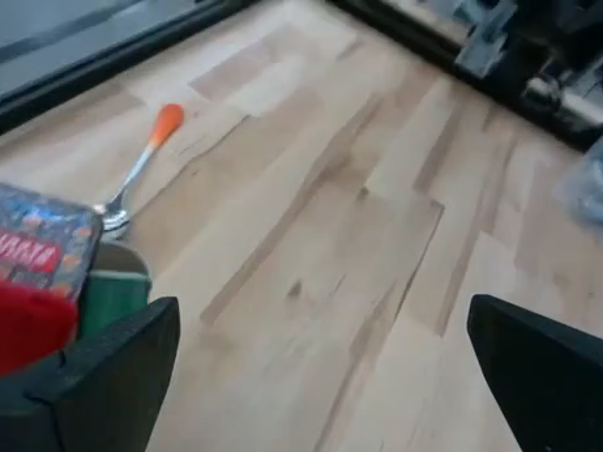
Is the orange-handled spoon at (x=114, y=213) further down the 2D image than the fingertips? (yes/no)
No

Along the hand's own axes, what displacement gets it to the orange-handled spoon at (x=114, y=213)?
Left by 14.8 centimetres, down by 3.9 centimetres and forward by 22.3 centimetres

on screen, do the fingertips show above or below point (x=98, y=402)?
Above

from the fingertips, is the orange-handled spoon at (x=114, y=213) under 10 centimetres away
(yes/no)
No

